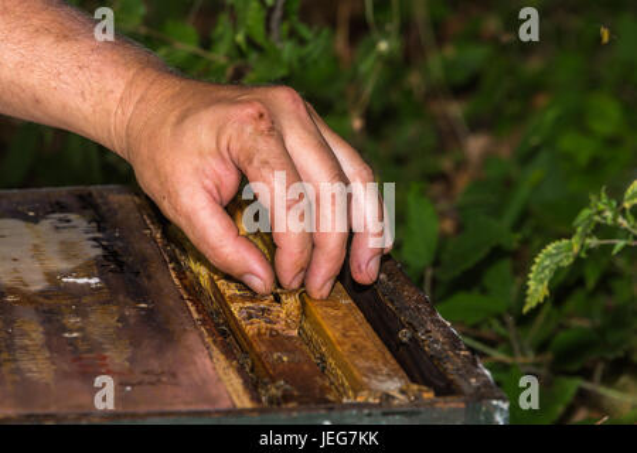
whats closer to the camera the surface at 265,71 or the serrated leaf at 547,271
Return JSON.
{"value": "serrated leaf at 547,271"}
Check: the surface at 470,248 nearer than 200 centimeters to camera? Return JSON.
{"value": true}
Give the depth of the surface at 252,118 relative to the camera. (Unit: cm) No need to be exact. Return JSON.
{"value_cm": 77}
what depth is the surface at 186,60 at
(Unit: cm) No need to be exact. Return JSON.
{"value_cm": 124}
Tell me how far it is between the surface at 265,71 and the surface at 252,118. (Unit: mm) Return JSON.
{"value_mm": 418}
